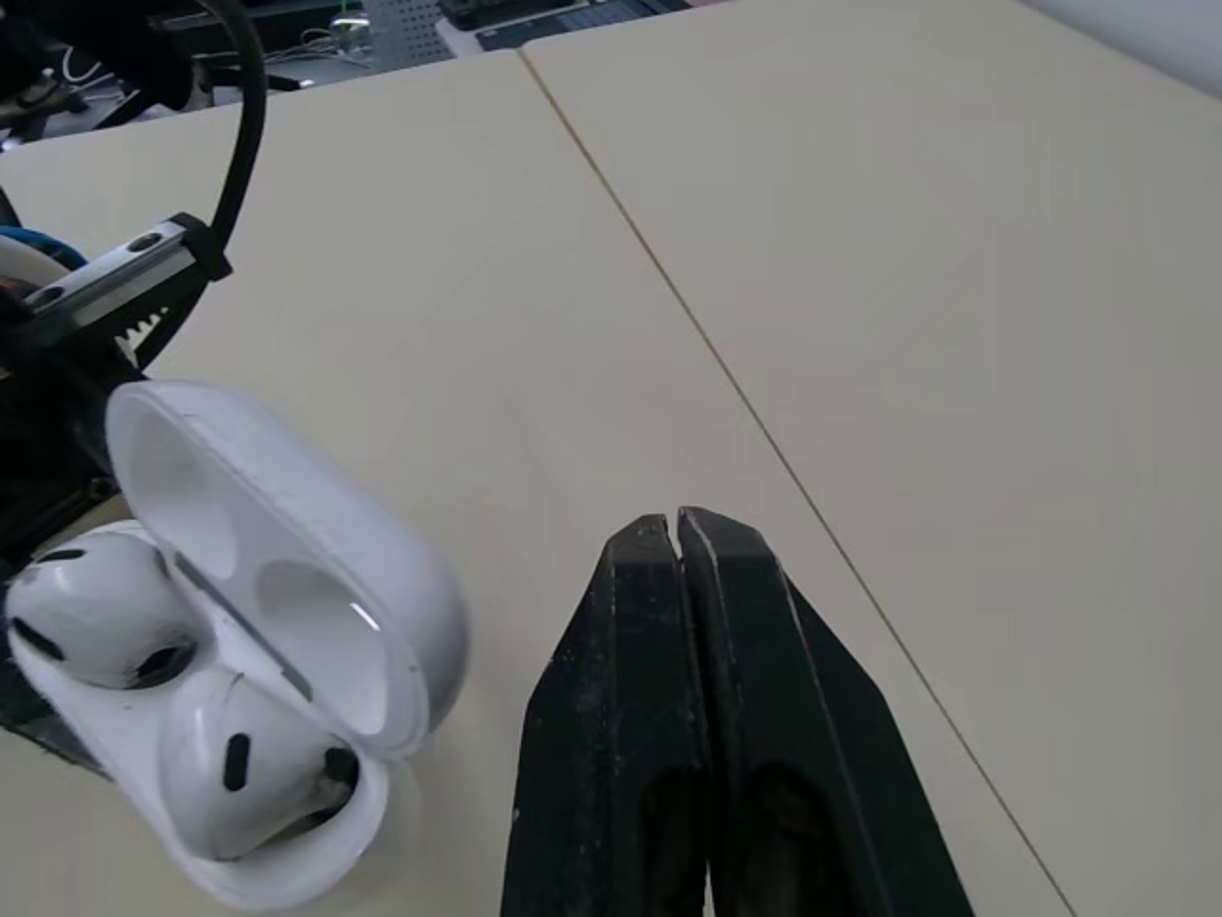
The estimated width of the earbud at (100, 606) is 1 inch.
